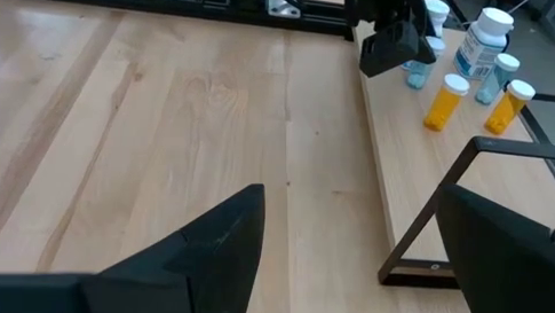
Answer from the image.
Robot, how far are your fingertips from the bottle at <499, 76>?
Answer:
about 15.6 inches
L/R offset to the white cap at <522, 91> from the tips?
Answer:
right by 8.2 inches
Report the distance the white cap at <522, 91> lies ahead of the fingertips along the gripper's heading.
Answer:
about 11.1 inches
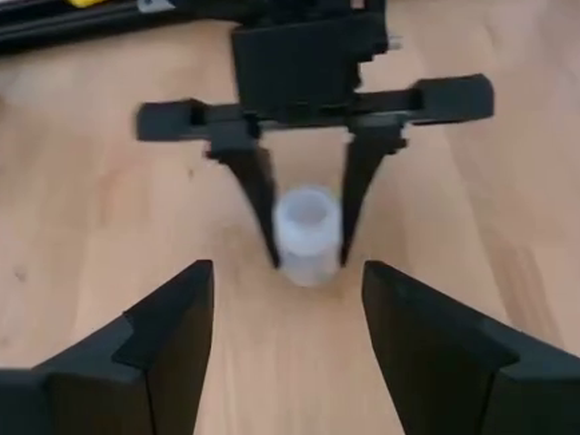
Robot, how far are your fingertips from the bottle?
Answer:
about 4.1 inches
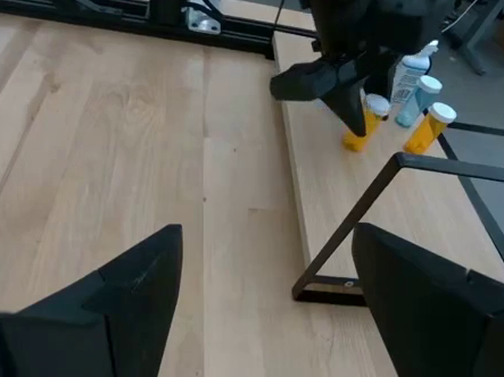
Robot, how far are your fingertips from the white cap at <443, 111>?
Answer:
about 13.9 inches
